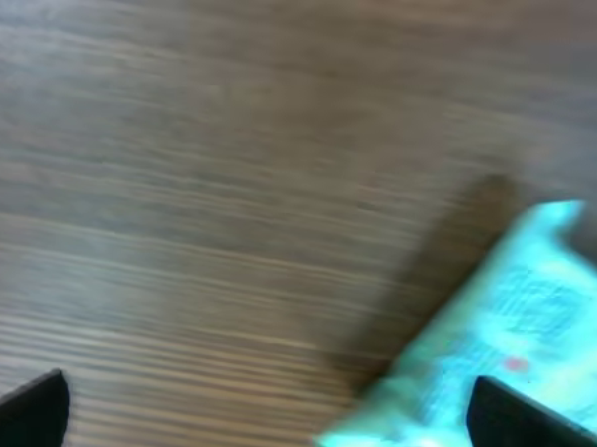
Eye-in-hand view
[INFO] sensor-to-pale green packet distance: 0.137 metres
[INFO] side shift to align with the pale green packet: Right by 0.087 metres
